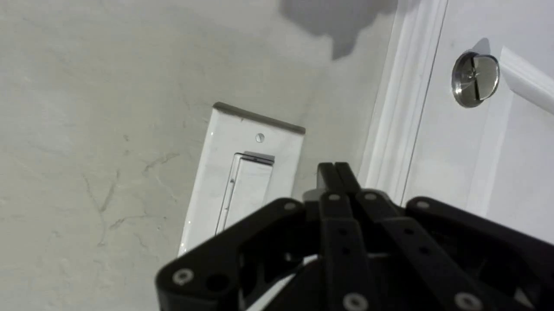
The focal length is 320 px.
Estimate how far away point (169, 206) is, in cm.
22.8
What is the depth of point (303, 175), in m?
0.272
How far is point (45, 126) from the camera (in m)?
0.195
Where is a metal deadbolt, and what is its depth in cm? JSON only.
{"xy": [475, 80], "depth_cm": 36.2}
